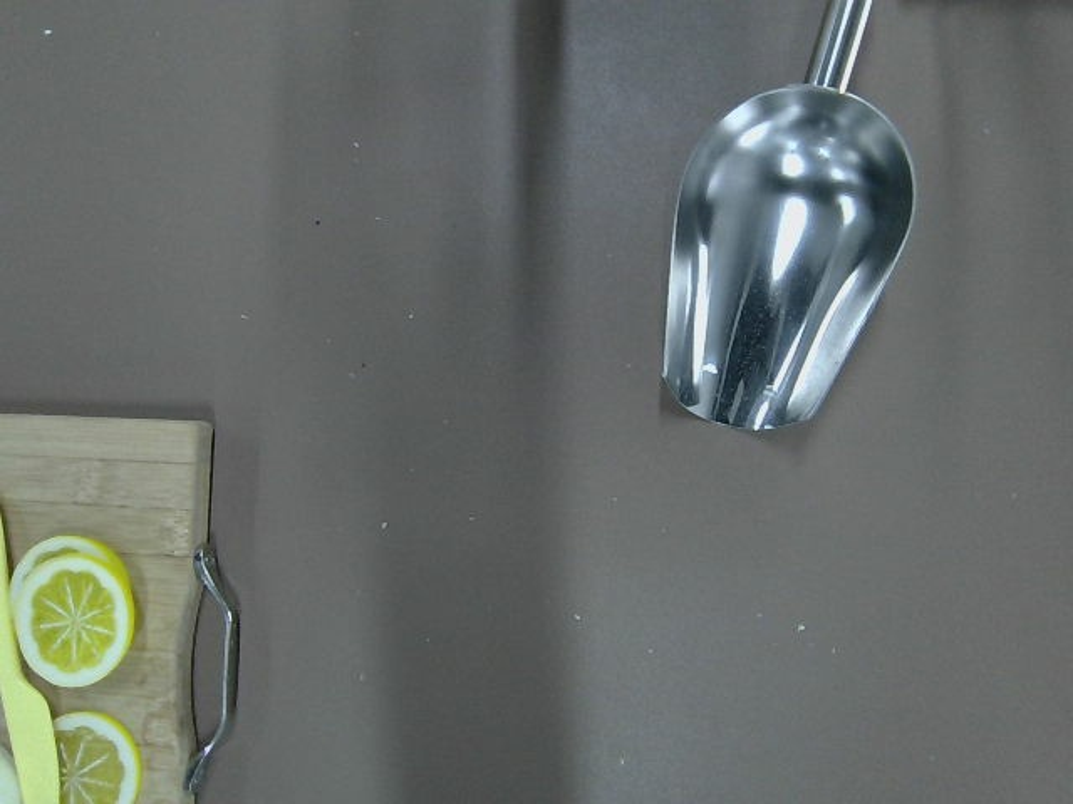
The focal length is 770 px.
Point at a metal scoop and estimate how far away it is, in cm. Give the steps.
Location: (795, 200)
Opposite edges: (679, 193), (906, 231)
Apparent size = √((906 − 679)² + (231 − 193)²) = 230 px
Real size ≈ 9.5 cm
Distance = focal length × real size ÷ apparent size = 770 × 9.5 ÷ 230 = 31.8 cm
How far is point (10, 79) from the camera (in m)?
0.409
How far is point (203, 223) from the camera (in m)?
0.394
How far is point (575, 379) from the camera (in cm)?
37.2
